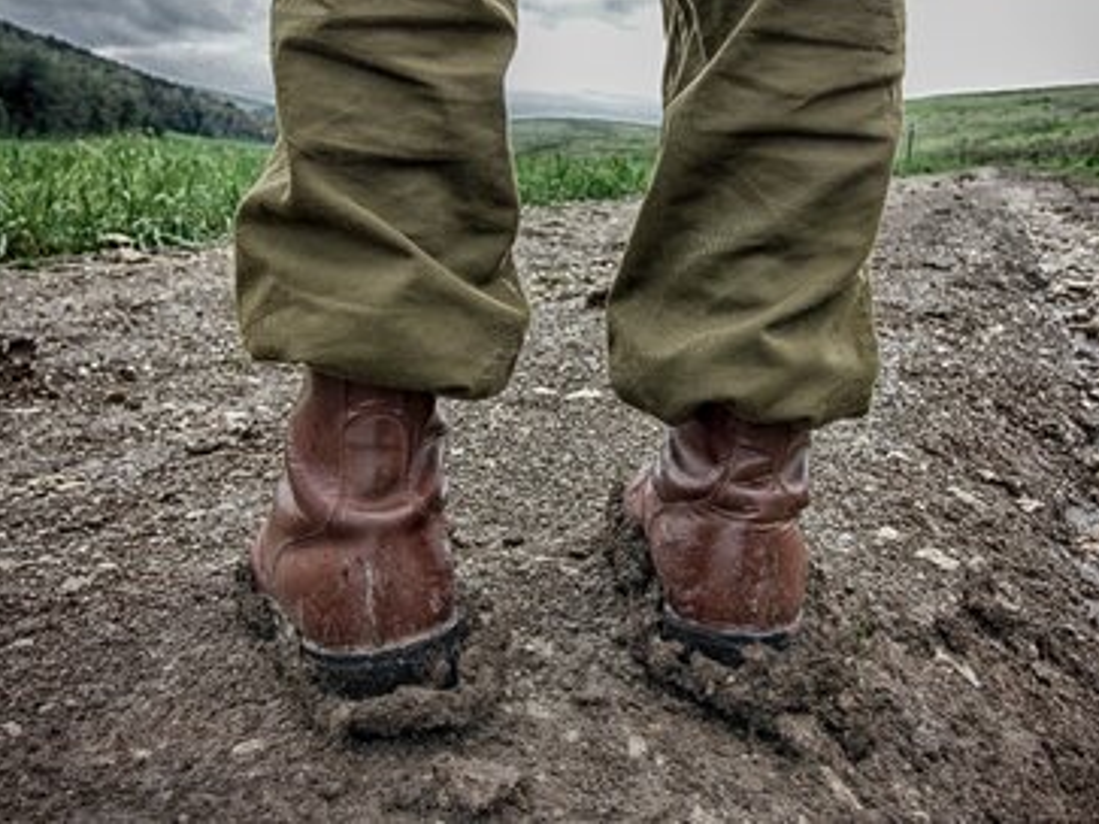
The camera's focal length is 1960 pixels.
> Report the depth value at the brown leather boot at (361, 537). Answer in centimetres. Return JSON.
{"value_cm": 89.7}
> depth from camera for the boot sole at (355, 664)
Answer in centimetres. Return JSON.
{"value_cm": 90.1}
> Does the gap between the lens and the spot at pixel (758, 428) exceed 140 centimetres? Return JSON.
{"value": false}
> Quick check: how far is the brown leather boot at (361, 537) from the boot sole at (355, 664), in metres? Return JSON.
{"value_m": 0.059}
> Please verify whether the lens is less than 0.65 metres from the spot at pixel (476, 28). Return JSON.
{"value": false}
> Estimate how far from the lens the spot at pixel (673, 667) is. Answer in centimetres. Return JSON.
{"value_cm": 95.1}
